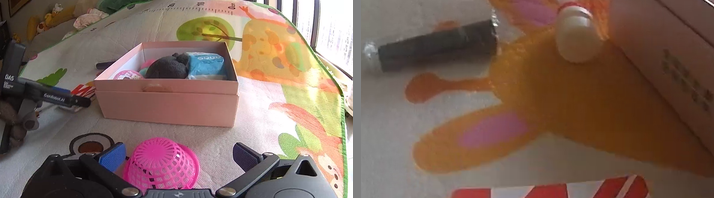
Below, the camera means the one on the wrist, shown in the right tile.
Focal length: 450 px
Looking through the camera, the dark tube at pixel (437, 44) is about 0.266 meters away.
The real width of the small cream bottle at pixel (575, 35) is roughly 0.030 meters.
The range from the camera to the small cream bottle at pixel (575, 35) is 0.268 meters.
